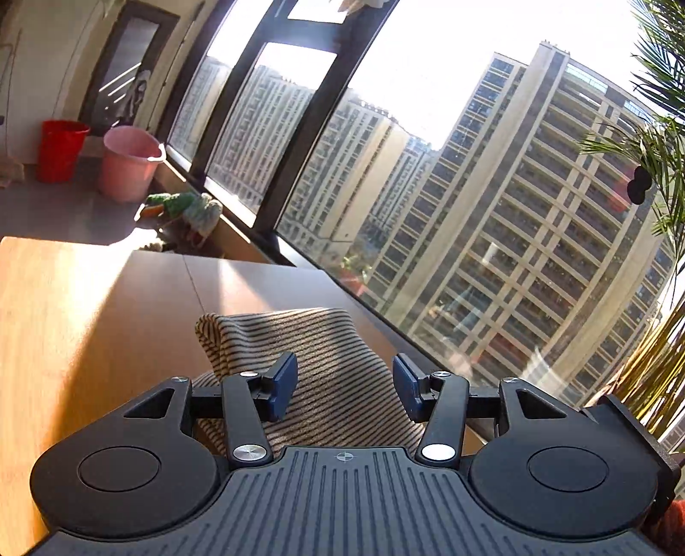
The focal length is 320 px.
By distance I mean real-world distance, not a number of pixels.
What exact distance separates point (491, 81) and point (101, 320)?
123.6cm

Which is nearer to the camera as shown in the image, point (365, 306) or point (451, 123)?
point (451, 123)

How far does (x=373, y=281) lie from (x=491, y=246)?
45.7cm

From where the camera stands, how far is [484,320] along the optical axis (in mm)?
1003

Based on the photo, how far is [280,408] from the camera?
0.100 m

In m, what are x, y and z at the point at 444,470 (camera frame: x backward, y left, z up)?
(-0.053, -0.020, -0.036)

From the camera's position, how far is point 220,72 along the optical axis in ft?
5.209

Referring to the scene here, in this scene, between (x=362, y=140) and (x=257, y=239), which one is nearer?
(x=362, y=140)

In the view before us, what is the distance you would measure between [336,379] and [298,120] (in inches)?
53.06

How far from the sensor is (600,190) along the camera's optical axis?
739 mm

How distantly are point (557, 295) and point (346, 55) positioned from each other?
1201 mm

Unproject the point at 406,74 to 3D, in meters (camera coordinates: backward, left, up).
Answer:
(-1.026, -0.250, 0.814)

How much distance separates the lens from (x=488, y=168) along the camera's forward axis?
935 millimetres

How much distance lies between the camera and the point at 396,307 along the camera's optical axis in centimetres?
117.7

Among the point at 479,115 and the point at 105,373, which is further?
the point at 479,115

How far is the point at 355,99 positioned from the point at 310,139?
0.837 ft

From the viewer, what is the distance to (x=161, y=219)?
1449 mm

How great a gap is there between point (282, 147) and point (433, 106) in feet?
2.289

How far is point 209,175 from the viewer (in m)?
1.687

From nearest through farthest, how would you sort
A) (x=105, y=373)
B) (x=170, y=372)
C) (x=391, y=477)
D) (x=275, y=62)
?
1. (x=391, y=477)
2. (x=105, y=373)
3. (x=170, y=372)
4. (x=275, y=62)

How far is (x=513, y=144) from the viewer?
2.873 feet

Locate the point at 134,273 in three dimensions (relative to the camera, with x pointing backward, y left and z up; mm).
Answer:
(-316, 240, 14)

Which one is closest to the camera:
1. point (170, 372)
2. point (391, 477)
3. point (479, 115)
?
point (391, 477)
